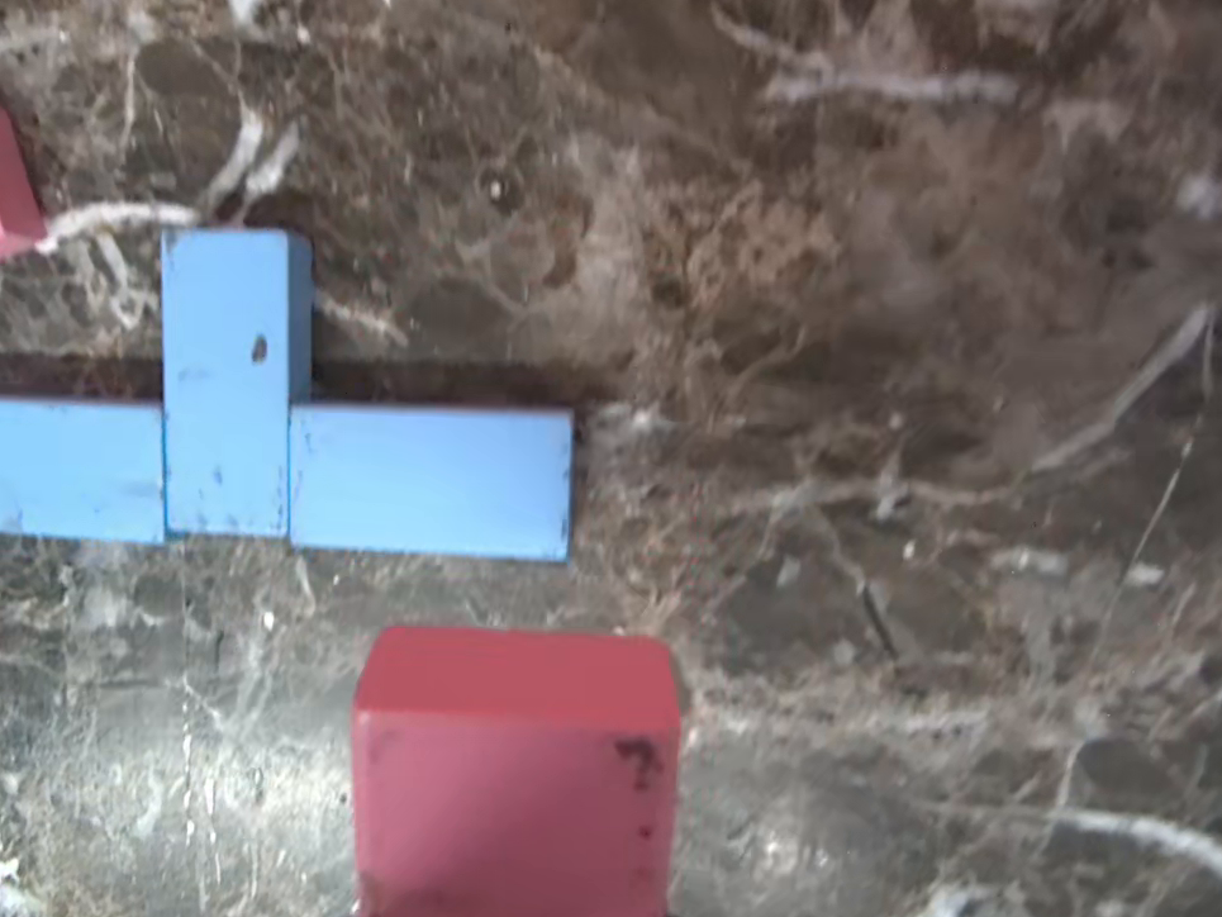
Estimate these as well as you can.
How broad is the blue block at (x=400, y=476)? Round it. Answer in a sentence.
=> The true width of the blue block at (x=400, y=476) is 3 centimeters.
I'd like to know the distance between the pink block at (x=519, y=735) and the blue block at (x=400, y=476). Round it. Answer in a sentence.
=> Going straight from the pink block at (x=519, y=735) to the blue block at (x=400, y=476) covers 11 centimeters.
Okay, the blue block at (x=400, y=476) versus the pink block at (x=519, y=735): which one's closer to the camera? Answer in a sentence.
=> In the comparison between the blue block at (x=400, y=476) and the pink block at (x=519, y=735), the closer to the camera is the pink block.
